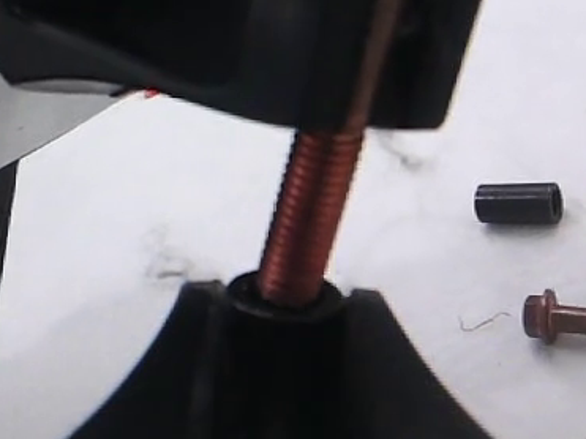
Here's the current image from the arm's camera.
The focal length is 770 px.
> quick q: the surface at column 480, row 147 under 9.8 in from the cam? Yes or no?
no
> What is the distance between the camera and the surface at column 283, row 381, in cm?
~10.6 cm
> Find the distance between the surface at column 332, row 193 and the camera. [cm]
~10.0 cm
